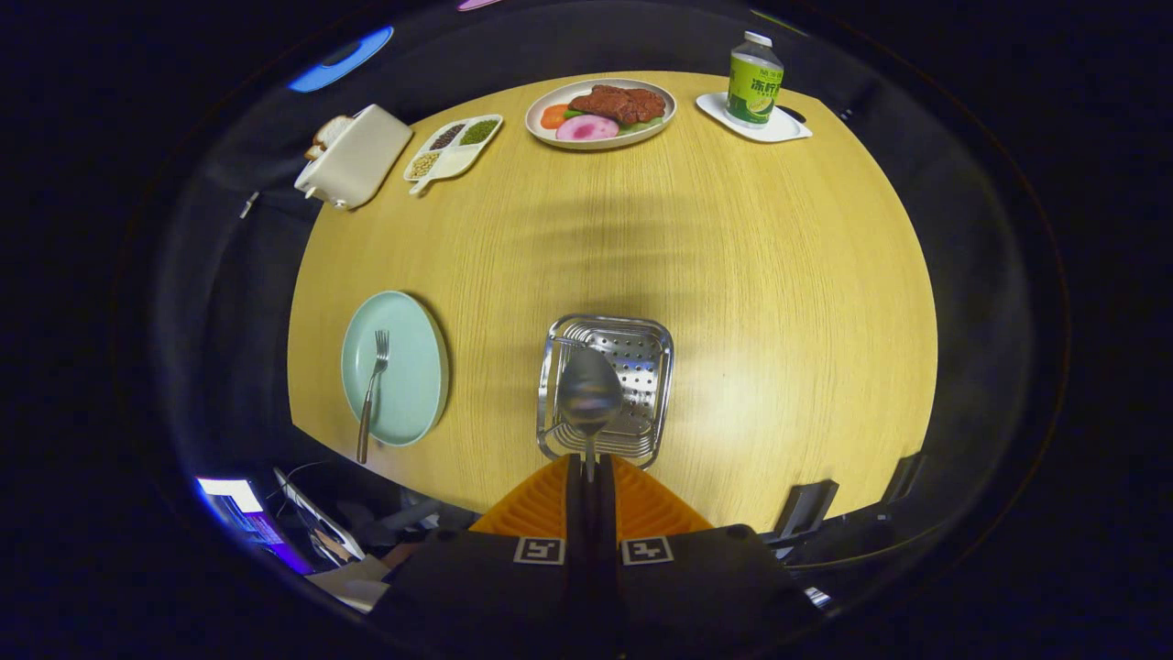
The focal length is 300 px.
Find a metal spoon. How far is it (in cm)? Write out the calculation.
Pixel: (588, 381)
Opposite edges: (568, 422), (621, 401)
Apparent size = √((621 − 568)² + (422 − 401)²) = 57 px
True size ≈ 2.8 cm
Distance from the camera = focal length × true size ÷ apparent size = 300 × 2.8 ÷ 57 = 14.7 cm
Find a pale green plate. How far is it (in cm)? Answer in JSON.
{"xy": [409, 397], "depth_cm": 30.9}
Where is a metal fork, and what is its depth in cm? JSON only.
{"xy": [380, 333], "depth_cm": 32.6}
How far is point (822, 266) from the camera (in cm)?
22.9
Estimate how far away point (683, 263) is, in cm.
26.0
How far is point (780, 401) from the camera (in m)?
0.229
